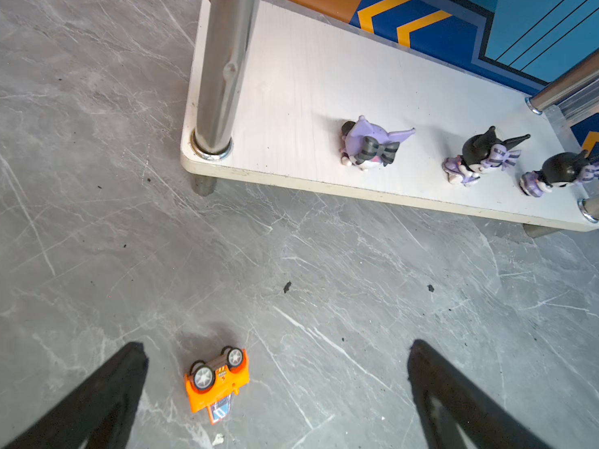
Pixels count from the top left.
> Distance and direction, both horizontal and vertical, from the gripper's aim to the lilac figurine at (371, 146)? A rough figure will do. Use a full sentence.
In its own frame, the gripper should go toward the lilac figurine at (371, 146) by 7 cm to the right and 3 cm up.
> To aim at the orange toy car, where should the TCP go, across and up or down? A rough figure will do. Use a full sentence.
The lateral and vertical move bringing the gripper in line with the orange toy car is 4 cm to the left and 9 cm down.
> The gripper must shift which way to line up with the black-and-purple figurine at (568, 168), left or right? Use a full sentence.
Horizontally, the black-and-purple figurine at (568, 168) is offset from the gripper to the right.
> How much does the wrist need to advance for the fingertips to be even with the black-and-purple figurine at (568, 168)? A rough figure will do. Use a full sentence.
Only counting the approach direction, the black-and-purple figurine at (568, 168) is forward of the fingertip plane by 19 cm.
